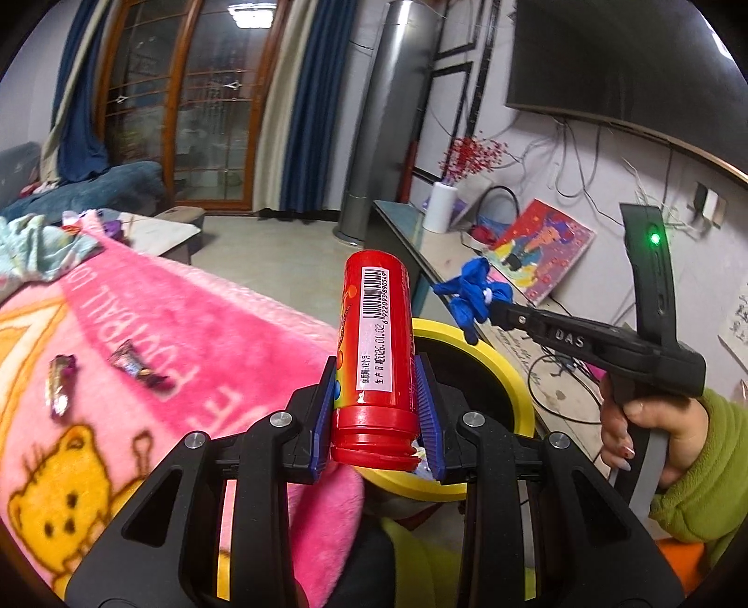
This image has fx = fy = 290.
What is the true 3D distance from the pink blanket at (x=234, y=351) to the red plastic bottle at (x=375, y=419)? Roughly 8.3 inches
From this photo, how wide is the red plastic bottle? Roughly 1.1 inches
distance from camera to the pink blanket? Roughly 9.8 inches
